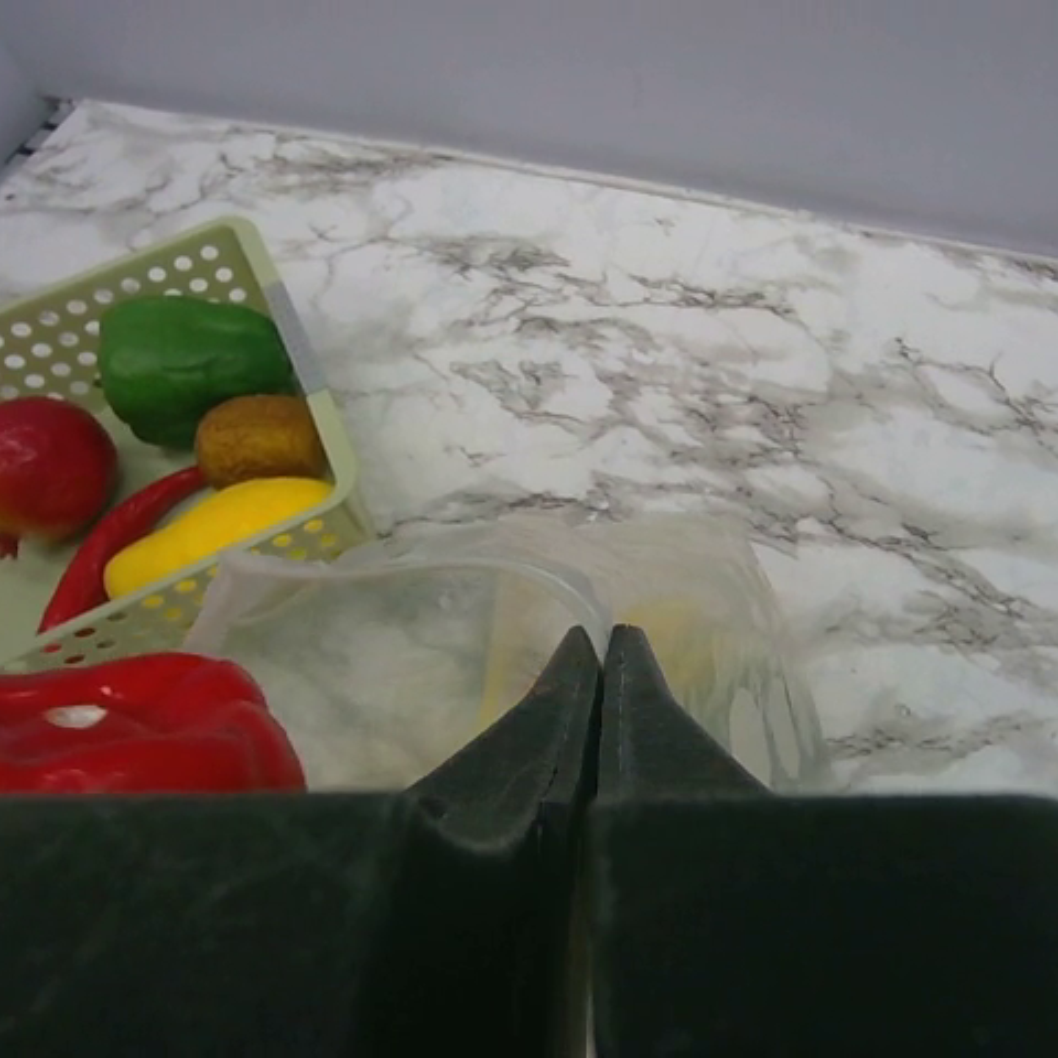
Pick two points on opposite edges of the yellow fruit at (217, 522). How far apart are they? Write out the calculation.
True size ≈ 10.6 cm
Edges: (104, 576), (309, 479)
Size in pixels = √((309 - 104)² + (576 - 479)²) = 227 px
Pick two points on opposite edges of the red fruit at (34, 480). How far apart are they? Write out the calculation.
True size ≈ 7.2 cm
Edges: (6, 401), (56, 540)
Size in pixels = √((56 - 6)² + (540 - 401)²) = 148 px
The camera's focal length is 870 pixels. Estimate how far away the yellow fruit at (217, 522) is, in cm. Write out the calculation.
Distance = focal length · true size / size in pixels = 870 · 10.6 / 227 = 40.6 cm
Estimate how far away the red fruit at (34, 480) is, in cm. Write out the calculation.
Distance = focal length · true size / size in pixels = 870 · 7.2 / 148 = 42.3 cm
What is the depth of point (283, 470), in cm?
44.1
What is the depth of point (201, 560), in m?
0.36
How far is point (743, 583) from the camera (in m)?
0.42
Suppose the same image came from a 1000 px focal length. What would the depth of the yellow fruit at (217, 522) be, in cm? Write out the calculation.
Distance = focal length · true size / size in pixels = 1000 · 10.6 / 227 = 46.7 cm
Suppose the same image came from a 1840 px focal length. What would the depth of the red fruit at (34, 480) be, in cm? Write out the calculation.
Distance = focal length · true size / size in pixels = 1840 · 7.2 / 148 = 89.5 cm
